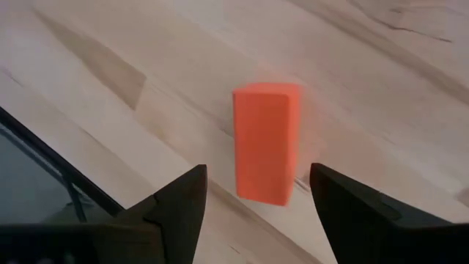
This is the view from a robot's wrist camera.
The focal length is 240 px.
What forward advance puts the fingertips level with the loose red-orange block located at (264, 139)? Measure in cm.
Answer: 1.2
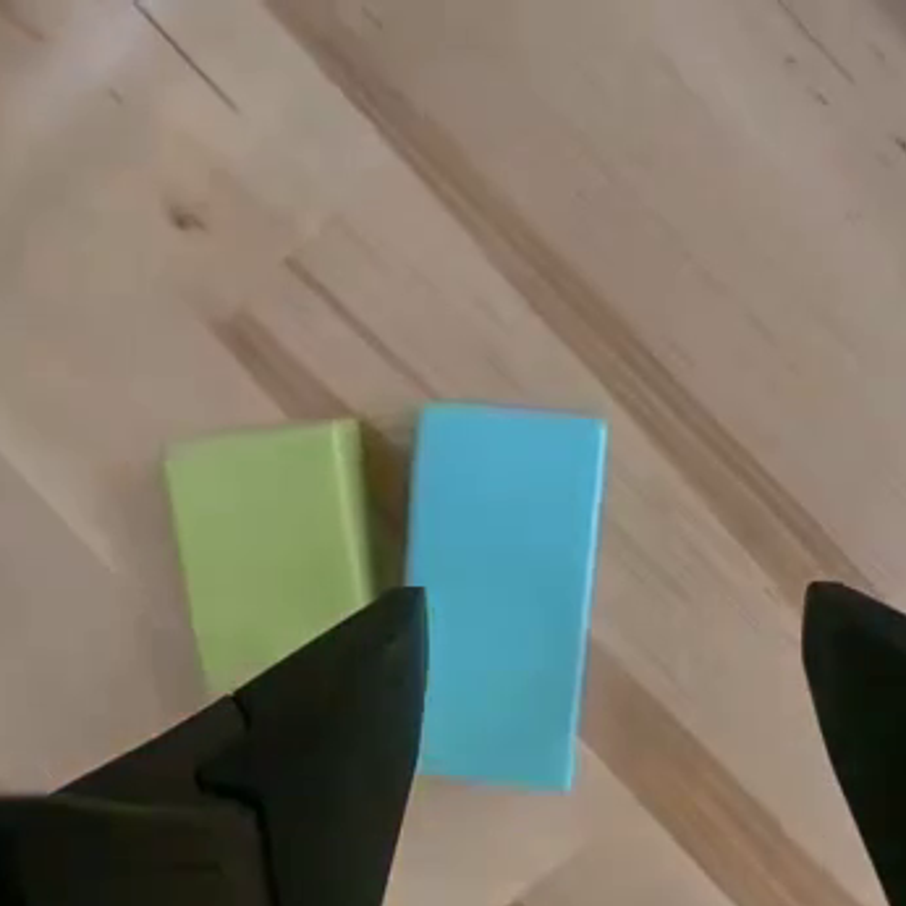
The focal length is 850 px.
What forward advance puts the fingertips level with the blue block located at (506, 590)? Measure in cm.
Answer: 2.3
